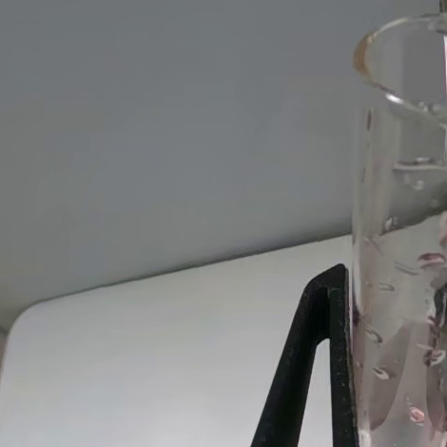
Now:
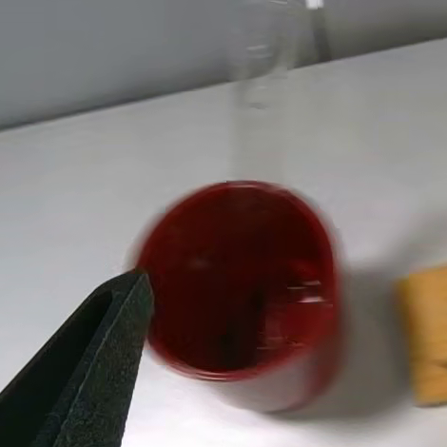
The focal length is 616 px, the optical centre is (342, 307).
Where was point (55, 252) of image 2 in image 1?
[251, 364]
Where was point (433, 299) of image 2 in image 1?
out of view
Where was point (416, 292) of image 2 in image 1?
out of view
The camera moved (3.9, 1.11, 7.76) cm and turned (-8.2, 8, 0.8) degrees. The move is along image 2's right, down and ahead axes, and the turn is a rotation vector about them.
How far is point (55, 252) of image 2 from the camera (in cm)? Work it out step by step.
In image 1: (251, 364)
Lens distortion: small
Without the rotation = (251, 364) rotated by (8.2, -8, -0.8) degrees = (161, 278)
Parallax in x = 161 − 55 = 106 px
Pixels from centre = 161 − 342 = -181 px
Depth = (focal length × move right − pixels from centre × move ahead) ÷ parallax = (616 × 3.9 − (-181) × 7.76) ÷ 106 = (2402.4 − (-1404.56)) ÷ 106 = 3806.96 ÷ 106 = 35.9 cm
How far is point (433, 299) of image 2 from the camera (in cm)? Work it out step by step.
In image 1: out of view, so can't triangulate
Depth ≈ 21.9 cm
